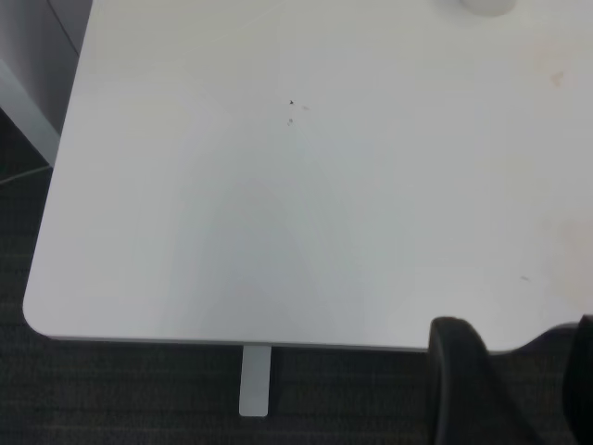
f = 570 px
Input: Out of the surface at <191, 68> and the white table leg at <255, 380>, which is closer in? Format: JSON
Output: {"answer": "surface at <191, 68>"}
